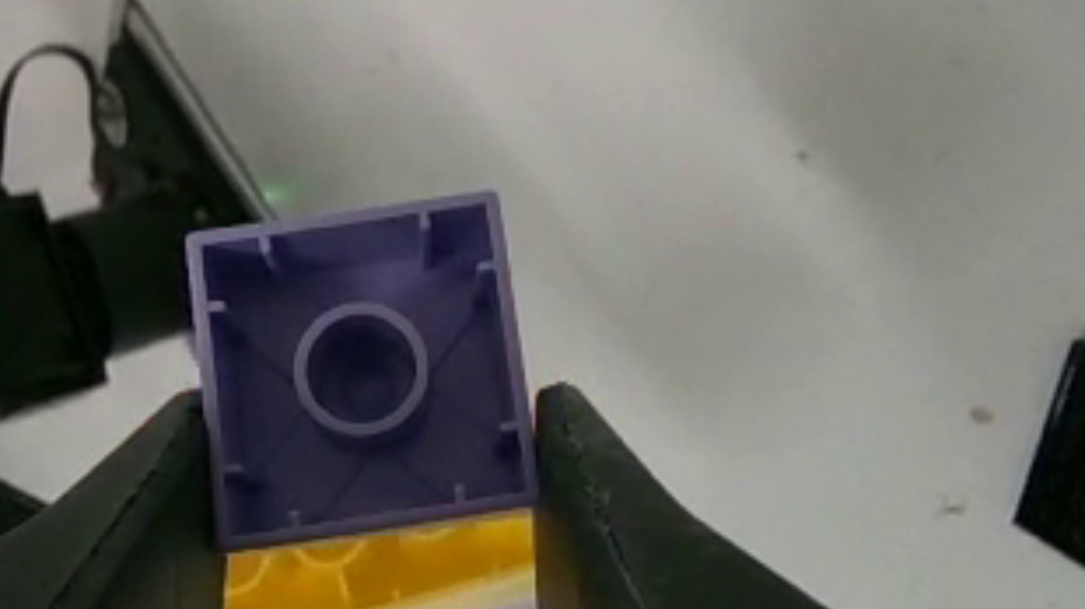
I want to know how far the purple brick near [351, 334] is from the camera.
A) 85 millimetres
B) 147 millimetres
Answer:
B
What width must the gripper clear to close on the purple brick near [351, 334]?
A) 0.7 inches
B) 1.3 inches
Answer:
B
